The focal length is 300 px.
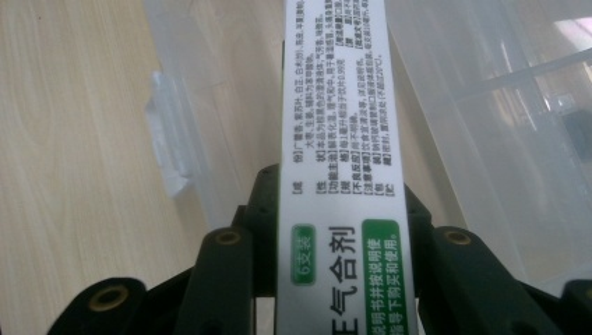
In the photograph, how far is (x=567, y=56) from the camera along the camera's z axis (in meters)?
0.27

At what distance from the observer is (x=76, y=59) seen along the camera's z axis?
0.27 metres

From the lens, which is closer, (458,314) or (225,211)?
(458,314)

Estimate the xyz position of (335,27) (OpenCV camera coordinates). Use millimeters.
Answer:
(12, -41, 88)

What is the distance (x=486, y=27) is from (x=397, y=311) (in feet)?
1.00

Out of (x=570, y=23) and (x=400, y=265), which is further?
(x=570, y=23)

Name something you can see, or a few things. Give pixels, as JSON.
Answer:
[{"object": "box wall", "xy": [182, 126]}]

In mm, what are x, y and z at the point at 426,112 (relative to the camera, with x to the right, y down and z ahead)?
(116, -49, 268)

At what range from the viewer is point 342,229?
0.07 meters

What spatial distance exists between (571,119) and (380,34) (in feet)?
0.93

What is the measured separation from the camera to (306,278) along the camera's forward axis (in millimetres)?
67

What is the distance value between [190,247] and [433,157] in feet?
0.73

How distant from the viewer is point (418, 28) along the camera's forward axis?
0.907 ft

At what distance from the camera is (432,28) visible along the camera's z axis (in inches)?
10.88

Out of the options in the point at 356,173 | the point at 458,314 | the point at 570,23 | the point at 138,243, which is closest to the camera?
the point at 458,314

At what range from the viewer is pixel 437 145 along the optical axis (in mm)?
265

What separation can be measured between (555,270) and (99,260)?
0.38m

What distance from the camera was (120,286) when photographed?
0.06 m
